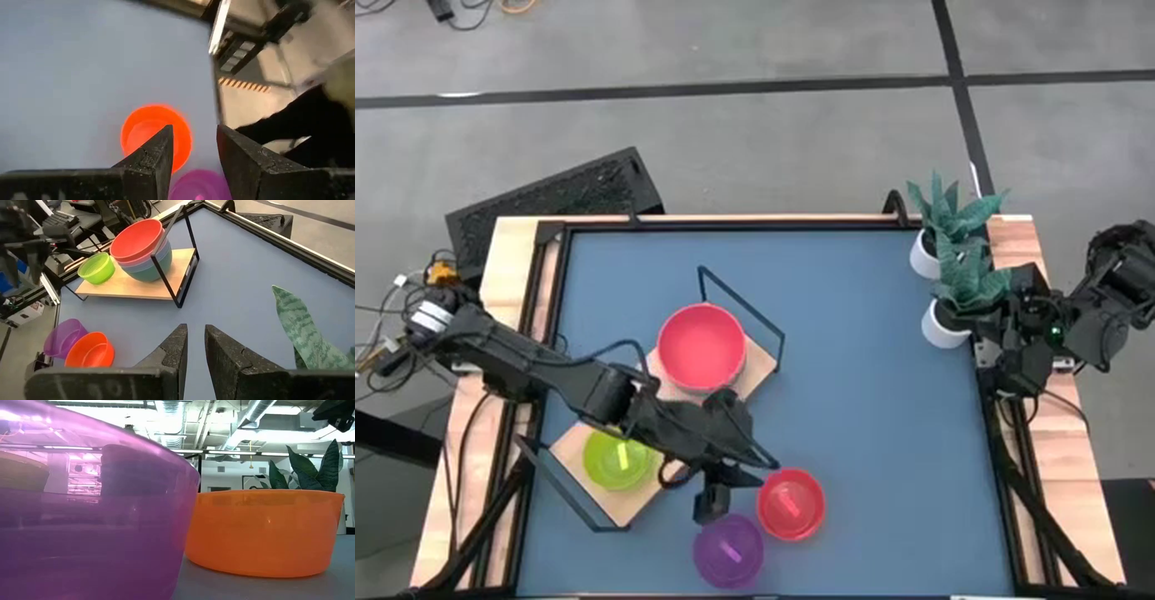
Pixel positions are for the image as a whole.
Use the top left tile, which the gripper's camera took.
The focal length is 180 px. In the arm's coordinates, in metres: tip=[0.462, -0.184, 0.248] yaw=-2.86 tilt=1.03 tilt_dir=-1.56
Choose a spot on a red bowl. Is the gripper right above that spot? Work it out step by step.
Red bowl: at (143, 129)
Where the gripper would land: (128, 190)
Offset right in the picture ≈ 0.008 m
Offset up in the picture ≈ 0.101 m
Picture right, in the arm's axes = (cos(yaw), sin(yaw)) = (cos(-2.86), sin(-2.86)) = (-0.961, -0.278)
Picture up, in the arm's axes = (-sin(yaw), cos(yaw)) = (0.278, -0.961)
Move = offset right × picture right + offset up × picture up = 0.008 × (-0.961, -0.278) + 0.101 × (0.278, -0.961) = (0.020, -0.099) m
Goal = tip + move = (0.462, -0.184) + (0.020, -0.099) = (0.482, -0.283) m
Distance to move = √(0.020² + (-0.099)²) = 0.101 m
Lined up (within 0.02 m)? 0.101 ≥ 0.02, so no
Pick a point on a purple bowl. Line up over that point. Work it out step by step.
Purple bowl: at (200, 187)
Where the gripper would land: (128, 190)
Offset right in the picture ≈ 0.115 m
Offset up in the picture ≈ 0.009 m
Picture right, in the arm's axes = (cos(yaw), sin(yaw)) = (cos(-2.86), sin(-2.86)) = (-0.961, -0.278)
Picture up, in the arm's axes = (-sin(yaw), cos(yaw)) = (0.278, -0.961)
Move = offset right × picture right + offset up × picture up = 0.115 × (-0.961, -0.278) + 0.009 × (0.278, -0.961) = (-0.108, -0.041) m
Goal = tip + move = (0.462, -0.184) + (-0.108, -0.041) = (0.354, -0.225) m
Distance to move = √((-0.108)² + (-0.041)²) = 0.116 m
Lined up before the move (within 0.02 m)? 0.116 ≥ 0.02, so no
